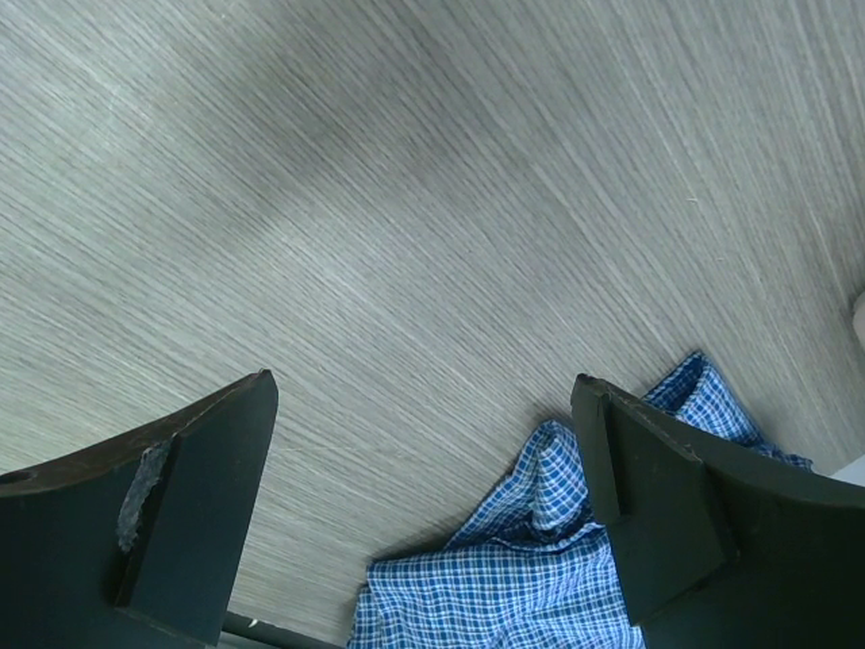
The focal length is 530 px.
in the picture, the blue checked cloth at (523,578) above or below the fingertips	below
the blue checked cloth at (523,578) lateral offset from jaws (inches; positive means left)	-2.0
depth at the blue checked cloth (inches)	11.1
